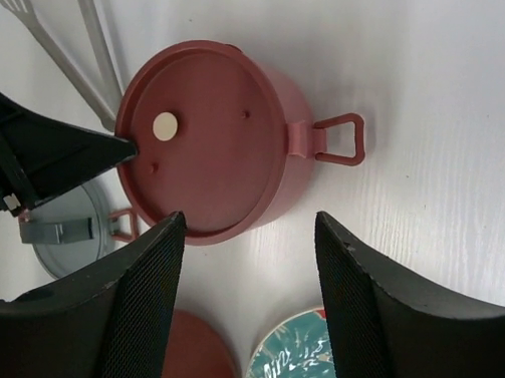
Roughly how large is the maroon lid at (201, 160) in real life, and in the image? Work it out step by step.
Actual span ≈ 13.9 cm
Edges: (201, 41), (201, 244)
Apparent span = 244 - 41 = 203 px
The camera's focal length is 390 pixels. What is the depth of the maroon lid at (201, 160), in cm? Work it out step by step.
Depth = focal length × actual span / apparent span = 390 × 13.9 / 203 = 26.7 cm
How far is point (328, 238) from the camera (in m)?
0.12
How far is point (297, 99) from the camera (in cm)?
30.5
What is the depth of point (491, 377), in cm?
4.5
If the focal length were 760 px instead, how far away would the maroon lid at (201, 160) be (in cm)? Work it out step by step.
Depth = focal length × actual span / apparent span = 760 × 13.9 / 203 = 52.0 cm
